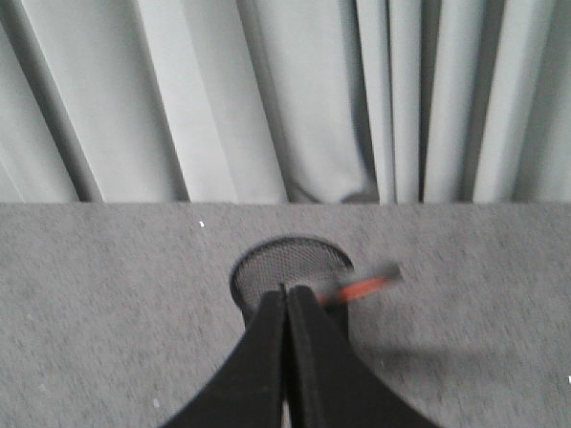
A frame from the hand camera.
Of the point at (44, 183) and the point at (23, 356), the one in front from the camera's view is the point at (23, 356).
The distance from the camera to the point at (32, 165) is six hundred twenty-one millimetres.
The point at (538, 74) is at a depth of four hundred seventy-seven millimetres.
The distance separating the point at (32, 165) and the point at (538, 74) is roughly six hundred fourteen millimetres.
From where the picture was taken, the point at (52, 61) is about five hundred seventeen millimetres away.
The vector from the point at (52, 61) to the point at (340, 164) has a length of three hundred fifty-one millimetres.
In camera coordinates, the point at (327, 334) has a depth of eighty-eight millimetres.
The point at (340, 164) has a depth from the camera of five hundred eighty-six millimetres.
